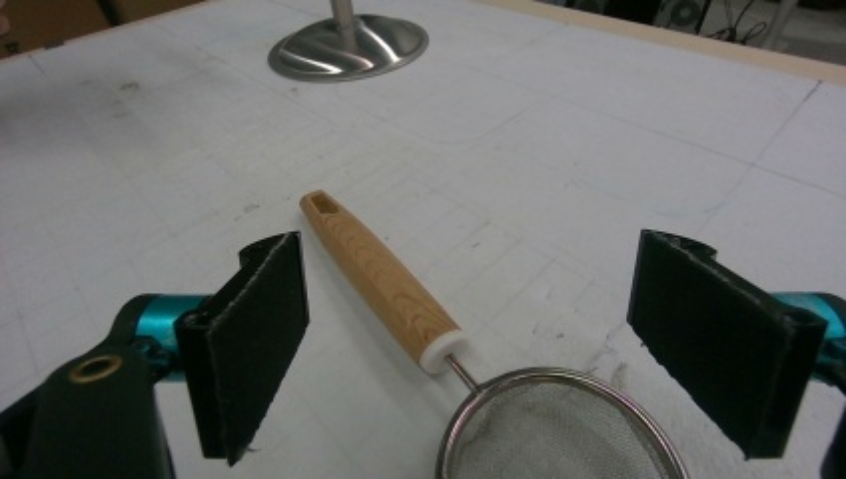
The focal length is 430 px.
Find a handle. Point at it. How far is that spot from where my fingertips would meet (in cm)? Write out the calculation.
Where the fingertips would meet: pixel (456, 272), depth ≈ 11.2 cm
Handle: pixel (427, 334), depth ≈ 15.2 cm
Forward = object depth - fingertip depth = 15.2 - 11.2 = 4.0 cm
Right of the fingertips ≈ -0.7 cm
Down from the fingertips ≈ 2.5 cm
Straight-line distance = sqrt(forward^2 + right^2 + down^2) = sqrt(4.0^2 + (-0.7)^2 + 2.5^2) = 4.8 cm
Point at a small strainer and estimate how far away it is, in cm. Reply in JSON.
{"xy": [545, 424], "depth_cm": 14.4}
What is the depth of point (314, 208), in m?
0.21
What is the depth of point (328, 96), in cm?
33.4
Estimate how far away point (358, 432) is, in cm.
14.9
